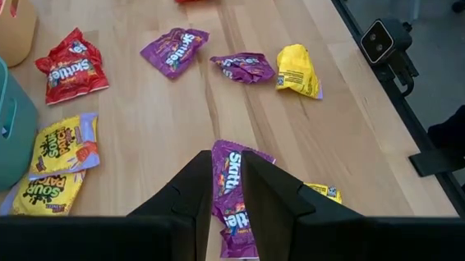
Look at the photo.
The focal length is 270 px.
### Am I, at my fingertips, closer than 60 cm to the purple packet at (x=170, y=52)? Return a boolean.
true

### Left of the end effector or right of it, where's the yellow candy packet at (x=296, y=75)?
Right, no doubt.

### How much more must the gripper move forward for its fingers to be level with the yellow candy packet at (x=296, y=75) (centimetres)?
About 23.4 cm.

